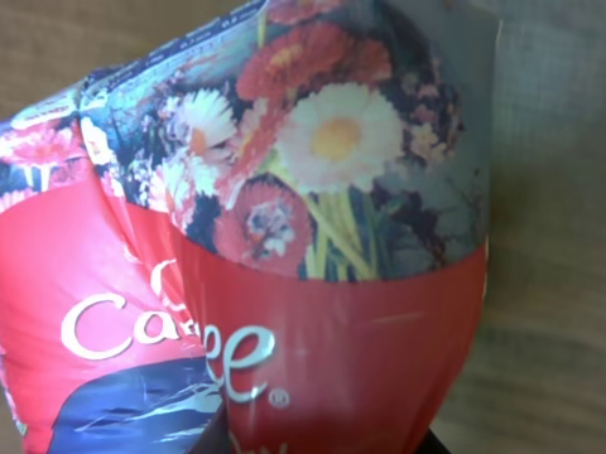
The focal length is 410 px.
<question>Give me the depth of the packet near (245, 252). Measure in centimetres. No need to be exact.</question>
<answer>About 7 centimetres.</answer>
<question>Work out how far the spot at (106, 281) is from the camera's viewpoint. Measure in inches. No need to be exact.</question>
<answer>Close to 4 inches.</answer>
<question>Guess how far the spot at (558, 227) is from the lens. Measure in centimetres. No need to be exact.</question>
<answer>It's roughly 11 centimetres from the lens.</answer>
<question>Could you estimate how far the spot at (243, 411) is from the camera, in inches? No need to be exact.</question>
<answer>It's roughly 3 inches from the lens.</answer>
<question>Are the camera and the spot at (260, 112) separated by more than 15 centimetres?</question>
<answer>Nope.</answer>
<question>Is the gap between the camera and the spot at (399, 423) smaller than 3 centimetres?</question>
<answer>Nope.</answer>
